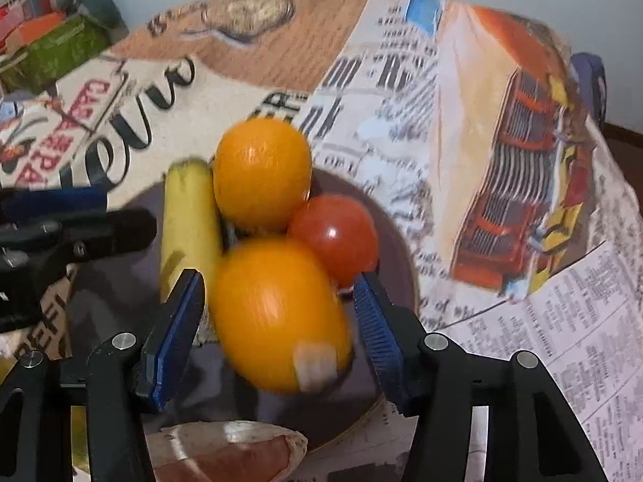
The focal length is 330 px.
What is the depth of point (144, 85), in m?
0.34
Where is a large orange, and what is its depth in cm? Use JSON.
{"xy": [280, 314], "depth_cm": 10.4}
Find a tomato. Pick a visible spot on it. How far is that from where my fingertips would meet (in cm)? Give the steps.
Where the fingertips would meet: pixel (277, 289), depth ~ 12.9 cm
Tomato: pixel (335, 237), depth ~ 14.9 cm
Ahead = object depth - fingertip depth = 14.9 - 12.9 = 2.0 cm
Right of the fingertips ~ 2.7 cm
Down from the fingertips ~ -1.9 cm
Distance = sqrt(ahead**2 + right**2 + down**2) = sqrt(2.0**2 + 2.7**2 + (-1.9)**2) = 3.9 cm
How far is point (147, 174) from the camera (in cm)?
26.1
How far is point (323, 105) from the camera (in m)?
0.29
